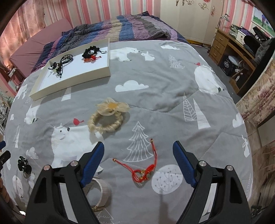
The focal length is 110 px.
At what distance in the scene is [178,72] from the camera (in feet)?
0.93

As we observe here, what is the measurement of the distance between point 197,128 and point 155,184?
0.464 feet

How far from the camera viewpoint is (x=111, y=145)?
0.627 ft

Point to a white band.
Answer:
[101,191]

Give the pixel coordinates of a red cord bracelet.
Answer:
(150, 168)

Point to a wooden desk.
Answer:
[228, 50]

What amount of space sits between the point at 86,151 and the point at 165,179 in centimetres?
16.0

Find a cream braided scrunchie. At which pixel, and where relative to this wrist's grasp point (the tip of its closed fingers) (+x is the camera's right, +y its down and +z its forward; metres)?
(107, 118), offset (-0.065, -0.024, 0.090)

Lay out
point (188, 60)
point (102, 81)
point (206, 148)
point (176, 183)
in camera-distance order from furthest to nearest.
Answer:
point (188, 60)
point (102, 81)
point (206, 148)
point (176, 183)

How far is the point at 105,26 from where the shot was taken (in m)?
1.17

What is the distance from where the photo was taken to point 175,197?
0.452 ft

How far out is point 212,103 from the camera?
0.23m

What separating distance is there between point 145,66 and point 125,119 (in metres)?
0.18

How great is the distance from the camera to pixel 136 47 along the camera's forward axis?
1.186 ft

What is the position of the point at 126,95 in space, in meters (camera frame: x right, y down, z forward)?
(-0.028, -0.041, 0.246)

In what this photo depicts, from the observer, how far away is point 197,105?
0.752 ft

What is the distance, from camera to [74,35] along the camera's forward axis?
1.17 meters

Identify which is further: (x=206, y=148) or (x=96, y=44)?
(x=96, y=44)

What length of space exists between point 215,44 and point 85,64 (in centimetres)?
242.0

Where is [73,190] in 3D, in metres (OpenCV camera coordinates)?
(-0.042, 0.050, 0.045)

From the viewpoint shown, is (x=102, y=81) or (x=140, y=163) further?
(x=102, y=81)
